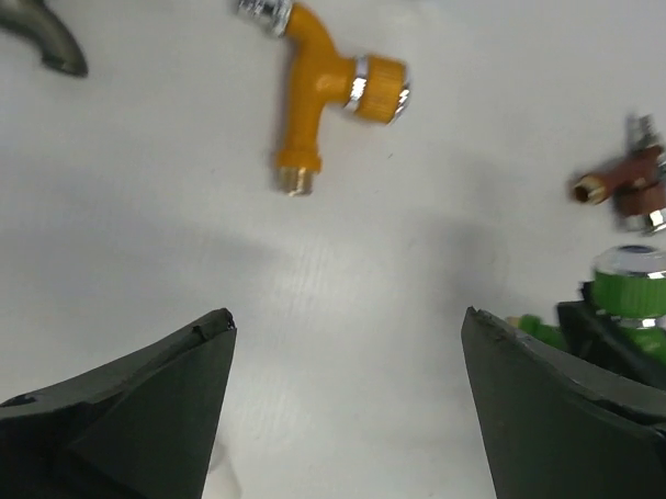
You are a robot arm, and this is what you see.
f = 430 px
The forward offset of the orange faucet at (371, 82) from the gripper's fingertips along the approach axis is 6.1 in.
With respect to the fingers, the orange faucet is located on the right.
